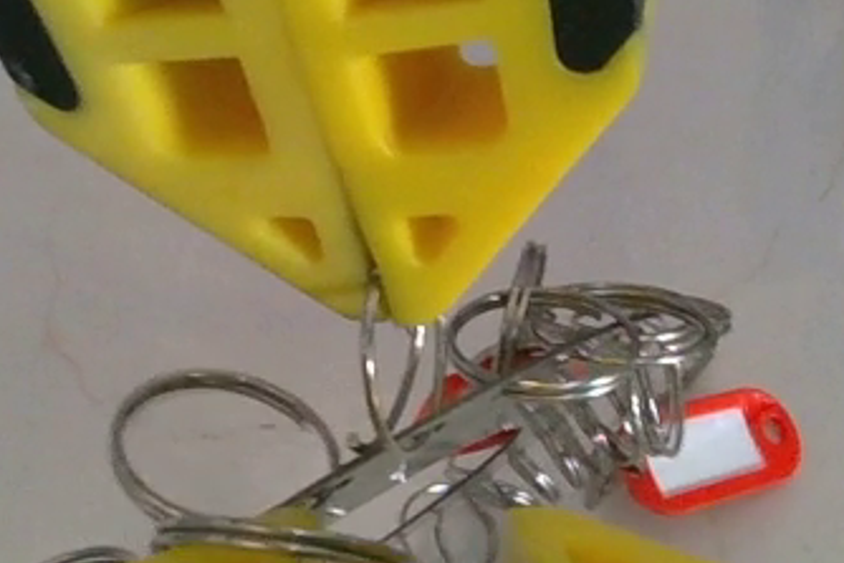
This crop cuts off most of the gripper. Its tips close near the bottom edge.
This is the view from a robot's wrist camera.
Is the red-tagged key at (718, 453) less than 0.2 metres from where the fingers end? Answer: Yes
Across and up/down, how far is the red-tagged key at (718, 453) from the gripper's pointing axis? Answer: Right by 0.067 metres, then down by 0.072 metres
